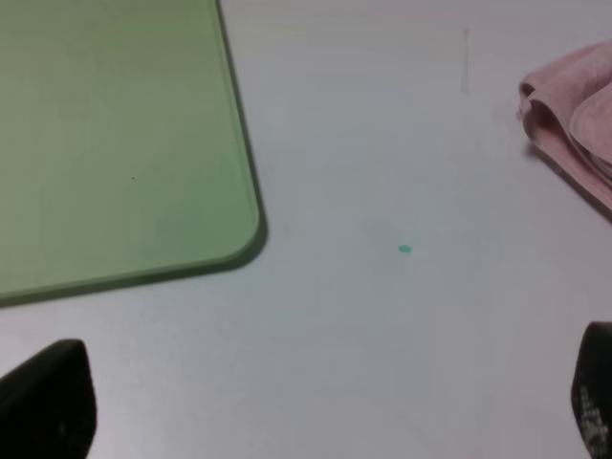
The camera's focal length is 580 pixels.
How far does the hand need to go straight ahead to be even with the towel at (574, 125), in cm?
31.5 cm
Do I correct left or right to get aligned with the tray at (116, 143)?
left
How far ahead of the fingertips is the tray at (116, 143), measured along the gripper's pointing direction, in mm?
337 mm
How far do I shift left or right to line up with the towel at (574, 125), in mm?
188 mm to the right
